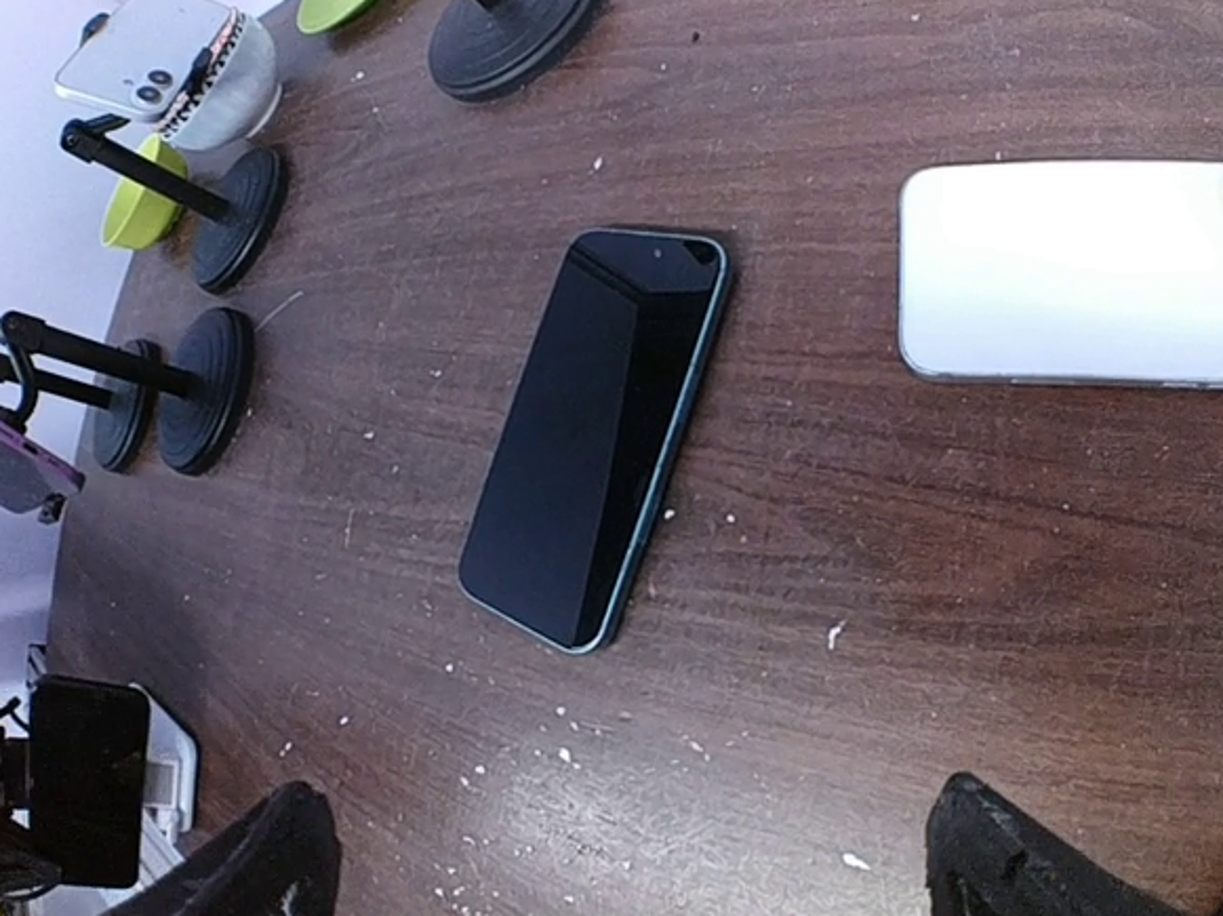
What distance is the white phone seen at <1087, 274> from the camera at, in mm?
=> Depth: 170mm.
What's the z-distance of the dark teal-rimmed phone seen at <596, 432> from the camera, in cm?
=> It's roughly 24.4cm from the lens.
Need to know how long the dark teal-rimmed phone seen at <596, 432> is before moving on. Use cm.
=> Somewhere around 14.7cm.
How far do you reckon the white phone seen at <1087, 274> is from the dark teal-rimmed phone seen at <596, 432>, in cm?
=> It's about 16.6cm.
